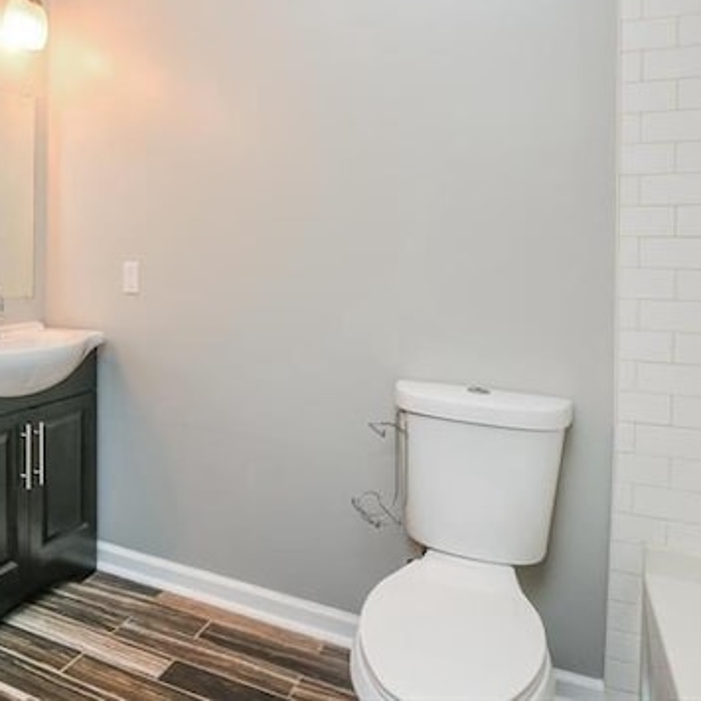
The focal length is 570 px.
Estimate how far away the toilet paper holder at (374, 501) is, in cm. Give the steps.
Endpoints: (380, 421), (377, 529)
Actual span ≈ 32.8 cm
Span in the image = √((380 − 377)² + (529 − 421)²) = 108 px
Distance from the camera = focal length × actual span ÷ span in the image = 570 × 32.8 ÷ 108 = 173.1 cm
